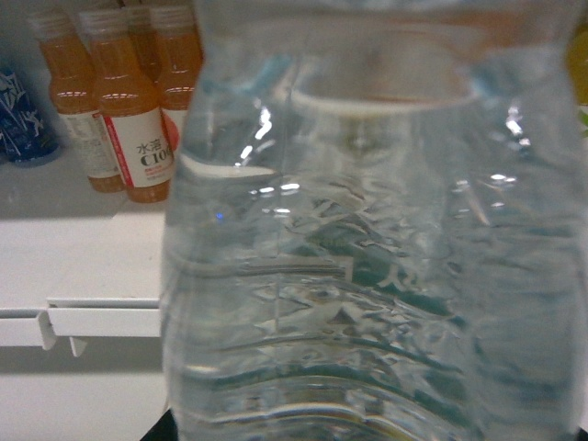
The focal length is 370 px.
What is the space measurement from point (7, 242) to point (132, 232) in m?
0.14

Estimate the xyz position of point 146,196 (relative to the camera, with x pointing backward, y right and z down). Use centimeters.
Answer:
(-43.0, -18.0, -3.8)

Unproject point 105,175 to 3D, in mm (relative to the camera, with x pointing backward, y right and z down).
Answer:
(-457, -244, -67)

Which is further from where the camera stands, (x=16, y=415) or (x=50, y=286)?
(x=16, y=415)

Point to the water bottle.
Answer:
(367, 258)

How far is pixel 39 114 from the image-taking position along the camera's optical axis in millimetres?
545

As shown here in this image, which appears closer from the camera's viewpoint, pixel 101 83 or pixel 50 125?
pixel 101 83

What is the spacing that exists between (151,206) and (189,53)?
17.5 cm

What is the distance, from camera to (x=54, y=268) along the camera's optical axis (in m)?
0.36

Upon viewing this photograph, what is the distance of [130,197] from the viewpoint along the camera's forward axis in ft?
1.44

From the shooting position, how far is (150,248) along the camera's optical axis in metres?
0.37

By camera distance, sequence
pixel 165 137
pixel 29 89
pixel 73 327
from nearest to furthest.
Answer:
pixel 73 327 → pixel 165 137 → pixel 29 89

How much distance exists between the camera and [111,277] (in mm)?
336

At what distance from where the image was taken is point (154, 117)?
0.39 m

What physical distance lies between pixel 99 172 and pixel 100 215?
0.06 metres

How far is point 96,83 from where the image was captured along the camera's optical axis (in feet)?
1.24

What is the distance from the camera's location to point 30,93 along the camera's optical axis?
53.1cm

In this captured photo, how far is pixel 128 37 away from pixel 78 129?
0.13 m
